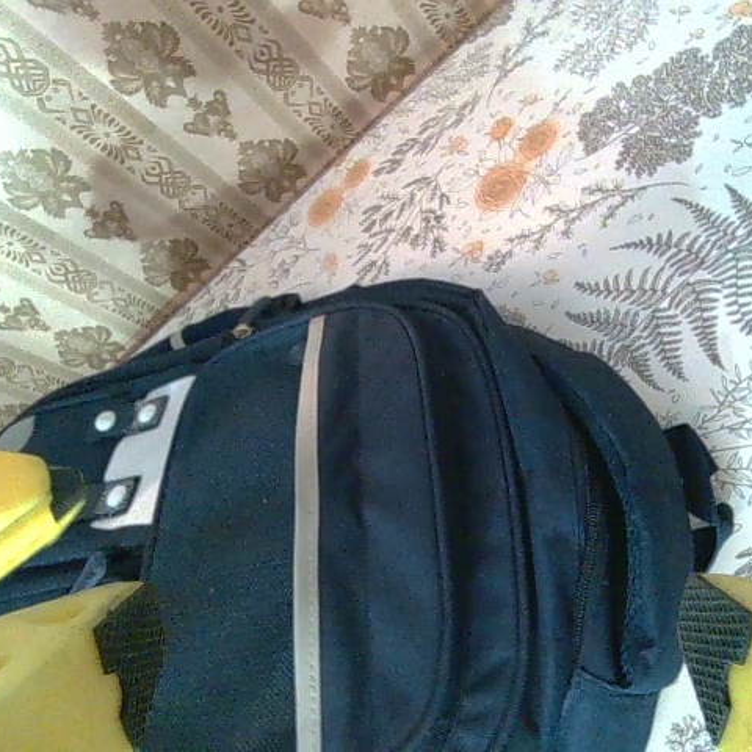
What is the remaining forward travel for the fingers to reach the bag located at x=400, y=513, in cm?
14.3 centimeters
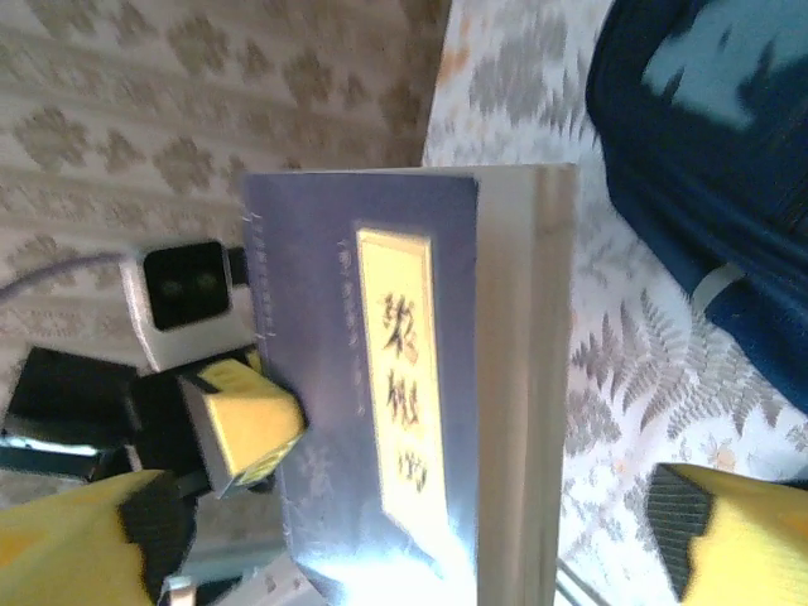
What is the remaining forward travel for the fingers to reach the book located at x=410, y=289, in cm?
3.7 centimeters
